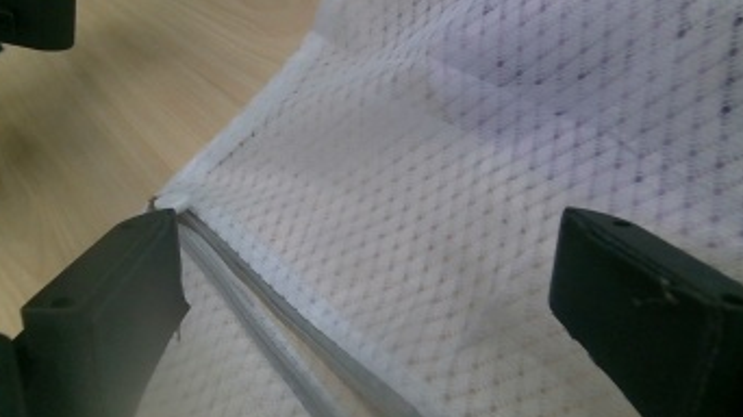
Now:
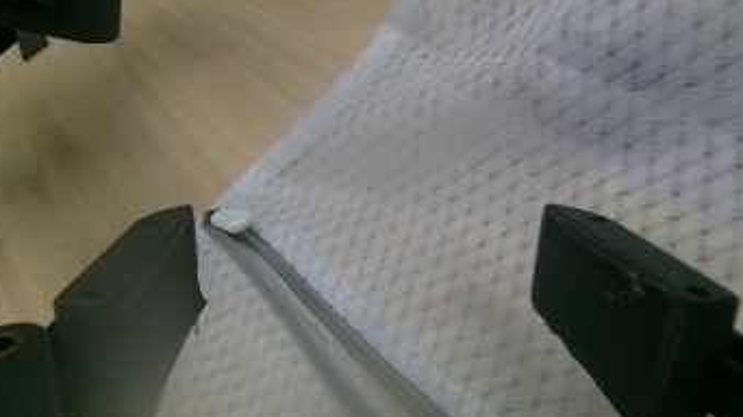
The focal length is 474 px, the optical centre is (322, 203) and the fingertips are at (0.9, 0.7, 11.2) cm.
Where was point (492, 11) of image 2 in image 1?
[398, 21]
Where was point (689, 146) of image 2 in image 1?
[542, 130]
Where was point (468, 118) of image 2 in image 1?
[373, 110]
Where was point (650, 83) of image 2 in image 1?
[512, 80]
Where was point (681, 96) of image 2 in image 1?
[534, 90]
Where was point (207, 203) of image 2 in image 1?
[152, 191]
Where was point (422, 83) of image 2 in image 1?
[339, 82]
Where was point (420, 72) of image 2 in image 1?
[338, 73]
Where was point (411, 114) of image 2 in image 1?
[328, 108]
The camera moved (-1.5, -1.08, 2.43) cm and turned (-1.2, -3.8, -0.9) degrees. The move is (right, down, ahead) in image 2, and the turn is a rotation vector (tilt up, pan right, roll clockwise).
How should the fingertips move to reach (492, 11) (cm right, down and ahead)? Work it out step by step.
Match in image 1: (398, 21)
Lens distortion: small
Corrected for the turn = (398, 21) rotated by (1.2, 3.8, 0.9) degrees = (434, 9)
Disparity in x = 434 − 492 = -58 px
Pixels from centre = 434 − 322 = 112 px
Depth = (focal length × move right − pixels from centre × move ahead) / disparity = (474 × (-1.5) − 112 × 2.43) / (-58) = (-711 − 272.16) / (-58) = -983.16 / (-58) = 17.0 cm
Right of the camera = (x − centre x) × depth / focal length = (492 − 322) × 17.0 / 474 = 6.1 cm
Down from the camera = (y − centre y) × depth / focal length = (11 − 203) × 17.0 / 474 = -6.9 cm
Offset = (right, down, depth) − fingertips = (6.1, -6.9, 17.0) − (0.9, 0.7, 11.2) = (5.2, -7.6, 5.8) cm
Between the fingers? no
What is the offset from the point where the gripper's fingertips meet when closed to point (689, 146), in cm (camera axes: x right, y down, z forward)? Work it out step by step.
Match in image 1: (542, 130)
Lens distortion: small
Corrected for the turn = (542, 130) rotated by (1.2, 3.8, 0.9) degrees = (584, 121)
Disparity in x = 584 − 689 = -105 px
Pixels from centre = 584 − 322 = 262 px
Depth = (focal length × move right − pixels from centre × move ahead) / disparity = (474 × (-1.5) − 262 × 2.43) / (-105) = (-711 − 636.66) / (-105) = -1347.66 / (-105) = 12.8 cm
Right of the camera = (x − centre x) × depth / focal length = (689 − 322) × 12.8 / 474 = 9.9 cm
Down from the camera = (y − centre y) × depth / focal length = (146 − 203) × 12.8 / 474 = -1.5 cm
Offset = (right, down, depth) − fingertips = (9.9, -1.5, 12.8) − (0.9, 0.7, 11.2) = (9.0, -2.2, 1.6) cm
Between the fingers? no
